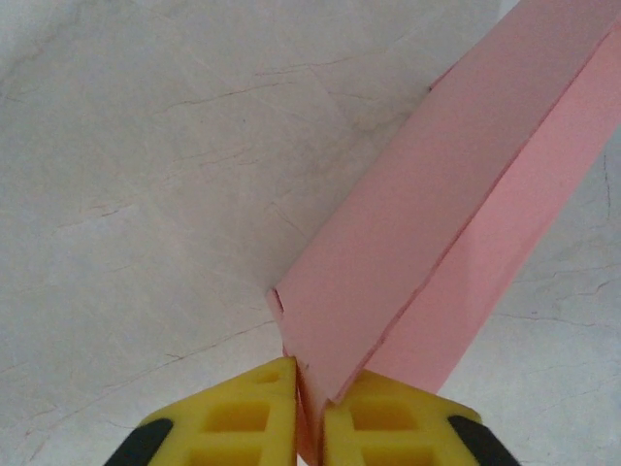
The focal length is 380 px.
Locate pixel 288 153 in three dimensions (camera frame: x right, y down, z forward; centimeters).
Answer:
(-0.9, -4.3, 20.3)

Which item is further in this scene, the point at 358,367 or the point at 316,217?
the point at 316,217

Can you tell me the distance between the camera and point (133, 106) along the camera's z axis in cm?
18.6

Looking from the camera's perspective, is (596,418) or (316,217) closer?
(316,217)

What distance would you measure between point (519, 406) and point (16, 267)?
29.1cm

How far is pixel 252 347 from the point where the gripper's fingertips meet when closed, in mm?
114

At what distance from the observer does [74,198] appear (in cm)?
18.2

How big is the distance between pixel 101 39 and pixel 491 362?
0.278 meters

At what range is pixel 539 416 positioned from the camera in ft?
0.783

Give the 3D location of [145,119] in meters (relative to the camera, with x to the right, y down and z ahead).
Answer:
(-0.079, -0.057, 0.188)

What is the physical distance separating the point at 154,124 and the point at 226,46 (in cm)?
5.5

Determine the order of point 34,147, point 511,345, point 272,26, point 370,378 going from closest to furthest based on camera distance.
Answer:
1. point 370,378
2. point 34,147
3. point 272,26
4. point 511,345

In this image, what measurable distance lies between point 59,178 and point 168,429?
164mm

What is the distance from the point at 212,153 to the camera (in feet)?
0.639

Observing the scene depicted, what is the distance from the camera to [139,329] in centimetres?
18.9

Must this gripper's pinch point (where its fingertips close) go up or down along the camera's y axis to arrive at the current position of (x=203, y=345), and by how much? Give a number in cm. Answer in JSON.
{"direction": "down", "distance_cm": 2.2}

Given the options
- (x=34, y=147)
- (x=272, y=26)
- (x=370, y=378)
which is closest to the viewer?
(x=370, y=378)

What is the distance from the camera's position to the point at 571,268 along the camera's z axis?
242 mm

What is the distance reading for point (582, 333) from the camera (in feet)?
0.802

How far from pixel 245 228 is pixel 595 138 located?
0.756 feet

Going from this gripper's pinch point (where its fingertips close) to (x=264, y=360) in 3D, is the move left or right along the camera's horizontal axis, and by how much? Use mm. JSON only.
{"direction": "left", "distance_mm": 22}

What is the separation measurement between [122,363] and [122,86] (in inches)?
5.37

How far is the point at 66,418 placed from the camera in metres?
0.183

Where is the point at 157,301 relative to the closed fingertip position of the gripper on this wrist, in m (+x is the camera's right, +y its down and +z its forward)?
(-0.075, -0.002, 0.098)

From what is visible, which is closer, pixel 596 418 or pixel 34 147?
pixel 34 147

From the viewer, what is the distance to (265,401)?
0.227 ft

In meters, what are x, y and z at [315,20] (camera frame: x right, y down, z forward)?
(0.006, -0.115, 0.205)
